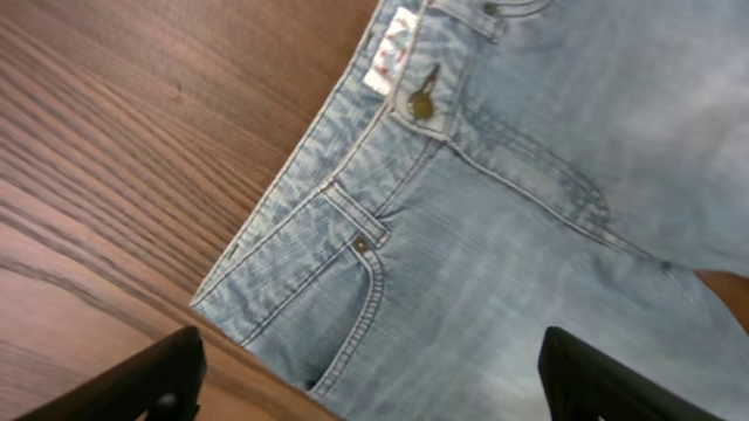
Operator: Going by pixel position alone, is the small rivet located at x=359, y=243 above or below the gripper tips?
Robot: Above
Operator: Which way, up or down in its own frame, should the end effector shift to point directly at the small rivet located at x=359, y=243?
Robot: Down
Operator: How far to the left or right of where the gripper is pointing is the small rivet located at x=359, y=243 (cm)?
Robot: Left 1.0 centimeters
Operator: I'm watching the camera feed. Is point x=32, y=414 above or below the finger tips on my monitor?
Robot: Below
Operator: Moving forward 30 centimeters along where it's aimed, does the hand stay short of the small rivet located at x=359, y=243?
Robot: No
